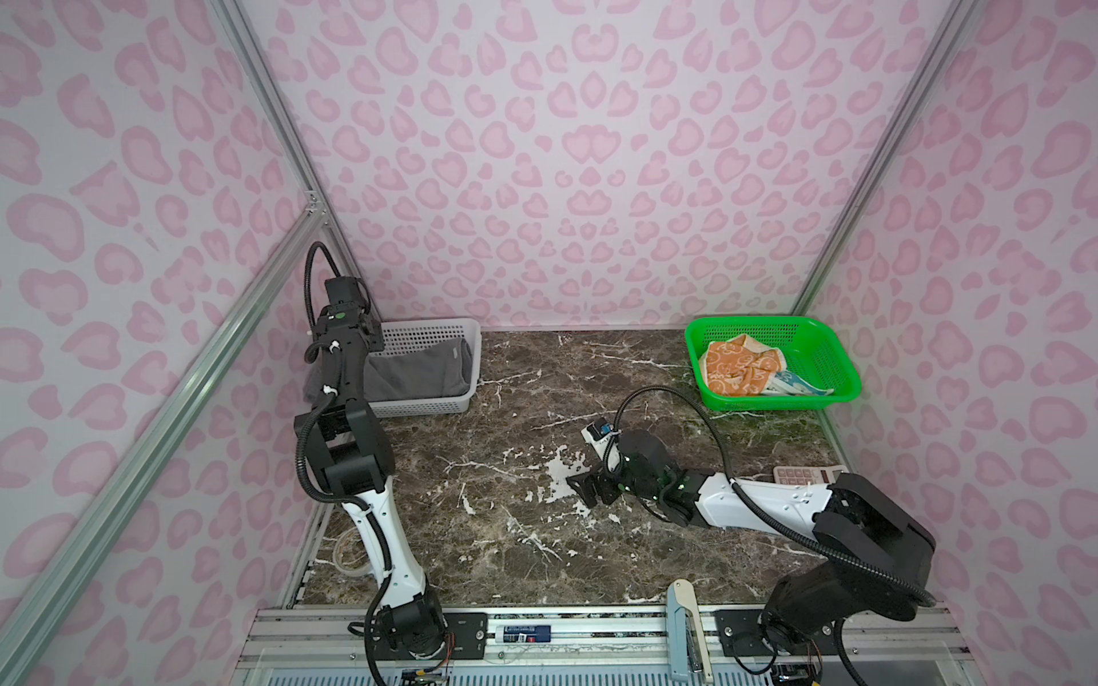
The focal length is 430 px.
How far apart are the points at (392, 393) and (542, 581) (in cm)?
55.9
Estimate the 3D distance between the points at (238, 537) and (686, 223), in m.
1.10
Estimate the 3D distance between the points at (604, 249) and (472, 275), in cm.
34.8
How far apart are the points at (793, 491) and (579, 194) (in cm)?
74.3
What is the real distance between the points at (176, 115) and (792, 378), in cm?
130.4
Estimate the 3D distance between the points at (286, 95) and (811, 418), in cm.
131.0
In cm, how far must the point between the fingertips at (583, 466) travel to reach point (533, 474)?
14.5
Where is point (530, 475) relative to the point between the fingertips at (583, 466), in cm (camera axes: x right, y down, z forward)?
-11.1, 4.1, 8.6
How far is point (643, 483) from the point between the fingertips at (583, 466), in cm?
17.6
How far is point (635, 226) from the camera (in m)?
1.03
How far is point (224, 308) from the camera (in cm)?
71.6
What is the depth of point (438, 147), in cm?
88.7
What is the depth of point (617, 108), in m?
0.84
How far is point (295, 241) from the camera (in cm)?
84.5
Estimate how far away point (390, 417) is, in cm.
102.9
